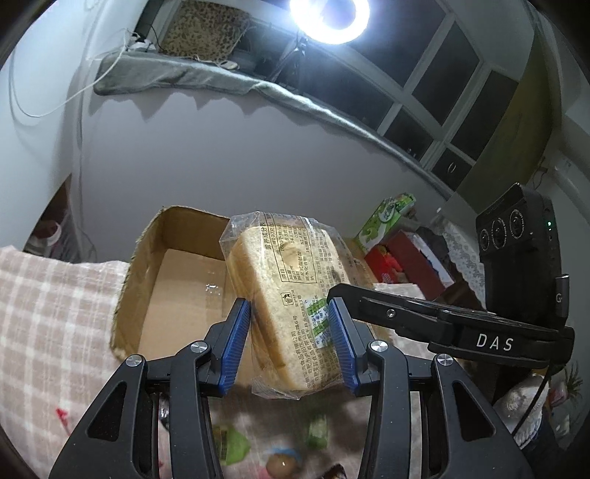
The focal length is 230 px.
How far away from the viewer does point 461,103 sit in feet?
4.372

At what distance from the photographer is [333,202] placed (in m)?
0.799

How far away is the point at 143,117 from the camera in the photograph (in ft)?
1.296

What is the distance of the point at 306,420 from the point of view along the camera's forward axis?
6.90 inches

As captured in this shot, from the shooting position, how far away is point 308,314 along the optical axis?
0.119 meters

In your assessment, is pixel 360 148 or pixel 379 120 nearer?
pixel 360 148

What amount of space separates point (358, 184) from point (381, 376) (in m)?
0.788

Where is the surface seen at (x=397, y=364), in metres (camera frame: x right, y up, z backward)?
(0.037, -0.042, -0.065)

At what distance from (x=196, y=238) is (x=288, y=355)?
0.189 metres

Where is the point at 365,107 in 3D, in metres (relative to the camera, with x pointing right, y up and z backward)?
(0.518, 0.946, -1.295)

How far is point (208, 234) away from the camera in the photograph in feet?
0.810

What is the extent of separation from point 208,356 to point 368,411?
0.236 meters

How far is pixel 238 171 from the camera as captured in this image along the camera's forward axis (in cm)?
60.0

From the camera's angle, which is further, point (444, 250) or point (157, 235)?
point (444, 250)

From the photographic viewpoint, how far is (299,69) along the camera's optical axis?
522 millimetres

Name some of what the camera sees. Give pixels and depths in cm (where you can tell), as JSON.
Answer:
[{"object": "wrapped bread loaf", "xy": [291, 291], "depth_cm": 12.1}, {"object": "grey wall", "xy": [258, 154], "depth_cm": 58.3}, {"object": "green carton", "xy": [387, 217], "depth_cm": 86.0}, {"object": "green packet", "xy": [228, 446]}]

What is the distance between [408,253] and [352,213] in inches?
11.00

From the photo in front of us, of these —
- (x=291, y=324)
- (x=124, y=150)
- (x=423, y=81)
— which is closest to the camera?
(x=291, y=324)
